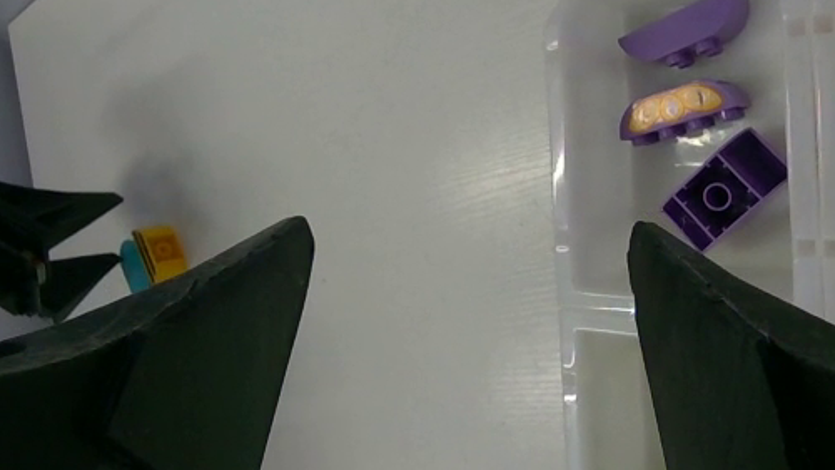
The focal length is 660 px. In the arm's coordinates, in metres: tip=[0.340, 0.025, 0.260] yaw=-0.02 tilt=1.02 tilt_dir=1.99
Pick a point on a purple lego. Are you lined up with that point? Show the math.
Purple lego: pixel (690, 34)
Spot straight below the gripper: (722, 191)
Offset right in the image ≈ -0.017 m
Offset up in the image ≈ 0.077 m
Image right, in the arm's axes = (cos(yaw), sin(yaw)) = (cos(-0.02), sin(-0.02)) = (1.000, -0.020)
Image up, in the arm's axes = (-sin(yaw), cos(yaw)) = (0.020, 1.000)
Move = offset right × image right + offset up × image up = -0.017 × (1.000, -0.020) + 0.077 × (0.020, 1.000) = (-0.015, 0.077) m
Goal = tip + move = (0.340, 0.025) + (-0.015, 0.077) = (0.325, 0.102) m
Distance to move = √((-0.015)² + 0.077²) = 0.078 m
Lined up (within 0.02 m)? 0.078 ≥ 0.02, so no
